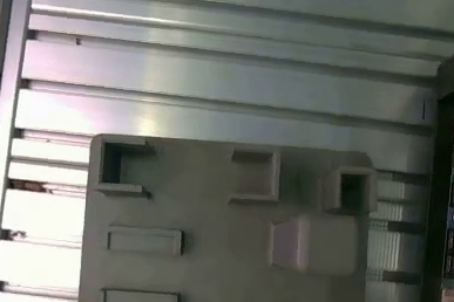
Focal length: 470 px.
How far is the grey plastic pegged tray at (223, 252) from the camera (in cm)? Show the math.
Real size ≈ 21.6 cm
Edges: (81, 270), (364, 291)
Size in the image = √((364 − 81)² + (291 − 270)²) = 284 px
Distance from the camera = focal length × real size / size in the image = 470 × 21.6 / 284 = 35.7 cm
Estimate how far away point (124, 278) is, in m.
0.348
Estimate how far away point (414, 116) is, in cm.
36.8
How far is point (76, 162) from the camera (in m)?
0.361
